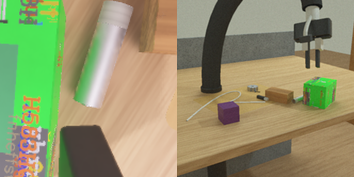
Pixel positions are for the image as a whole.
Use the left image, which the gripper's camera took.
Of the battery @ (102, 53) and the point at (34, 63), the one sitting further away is the battery @ (102, 53).
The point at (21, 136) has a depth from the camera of 14.1 centimeters.
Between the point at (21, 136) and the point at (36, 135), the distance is 0.7 centimeters.
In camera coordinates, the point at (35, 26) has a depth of 13.7 centimeters.
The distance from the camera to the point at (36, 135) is 14.1 centimeters.
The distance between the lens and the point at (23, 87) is 13.9 centimeters.
